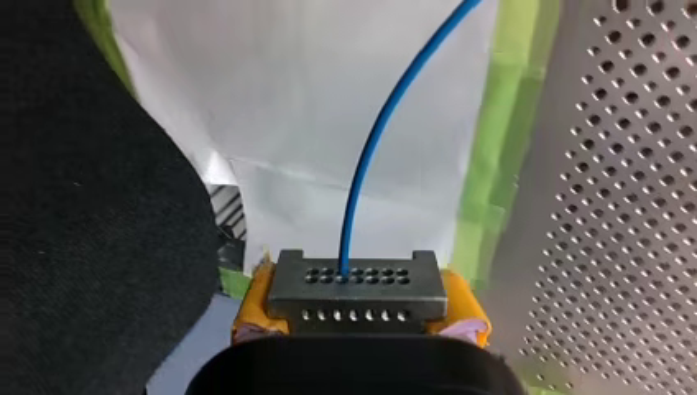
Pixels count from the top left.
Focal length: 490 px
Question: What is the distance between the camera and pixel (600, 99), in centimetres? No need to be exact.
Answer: Maybe 36 centimetres.

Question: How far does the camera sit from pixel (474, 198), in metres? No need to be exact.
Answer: It's 0.45 metres away.

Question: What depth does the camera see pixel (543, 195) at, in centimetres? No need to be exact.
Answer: 42 centimetres, roughly.

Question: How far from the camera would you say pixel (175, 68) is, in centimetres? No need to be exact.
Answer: 51 centimetres, roughly.

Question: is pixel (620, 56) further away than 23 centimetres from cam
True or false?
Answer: true

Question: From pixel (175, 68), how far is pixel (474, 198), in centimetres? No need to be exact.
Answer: I'd say 33 centimetres.

